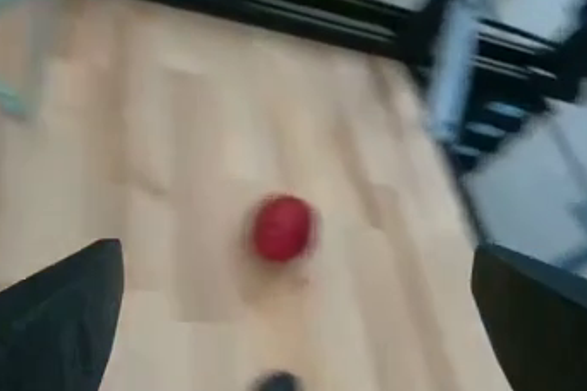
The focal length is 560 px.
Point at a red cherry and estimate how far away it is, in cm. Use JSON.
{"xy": [282, 222], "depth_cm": 36.2}
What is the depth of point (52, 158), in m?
0.369
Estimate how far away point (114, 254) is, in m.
0.102
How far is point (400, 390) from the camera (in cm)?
37.0
